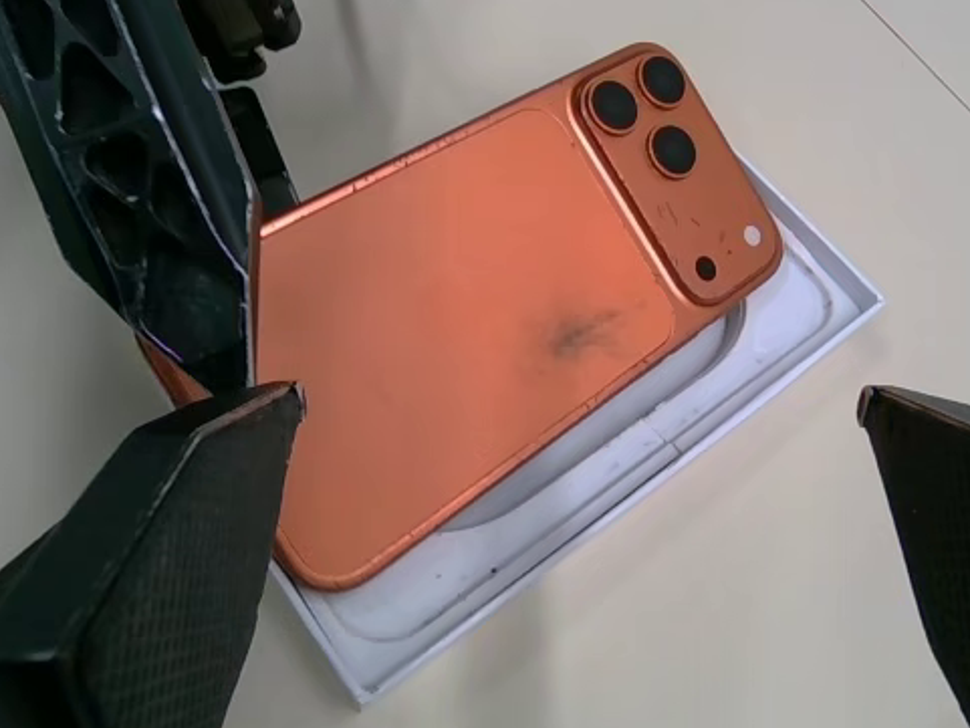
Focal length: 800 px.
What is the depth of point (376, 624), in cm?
18.6
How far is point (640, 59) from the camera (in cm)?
22.0
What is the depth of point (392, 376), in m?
0.18
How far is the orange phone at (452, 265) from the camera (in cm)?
18.8
